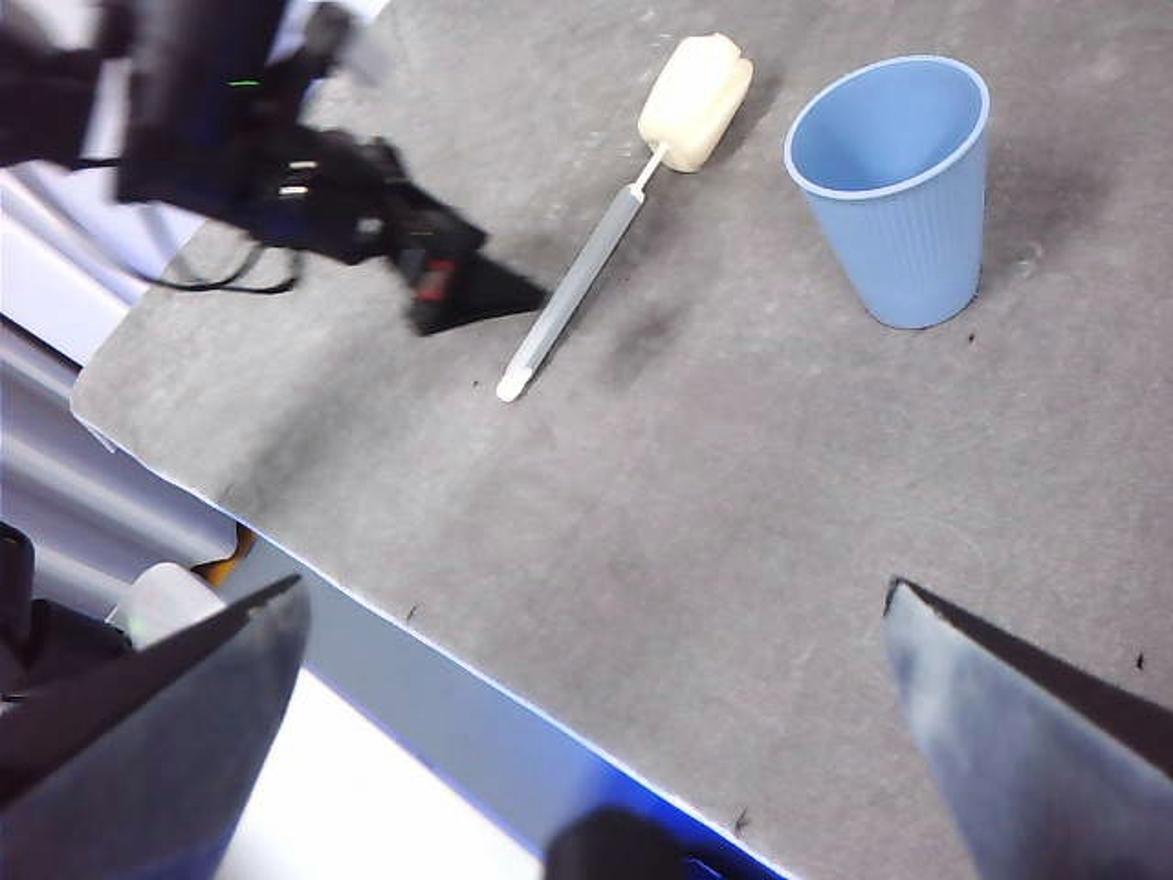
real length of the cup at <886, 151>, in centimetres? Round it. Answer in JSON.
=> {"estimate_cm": 12}
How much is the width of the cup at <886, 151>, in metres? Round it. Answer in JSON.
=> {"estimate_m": 0.08}
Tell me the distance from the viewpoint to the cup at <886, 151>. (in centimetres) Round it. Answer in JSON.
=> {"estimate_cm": 40}
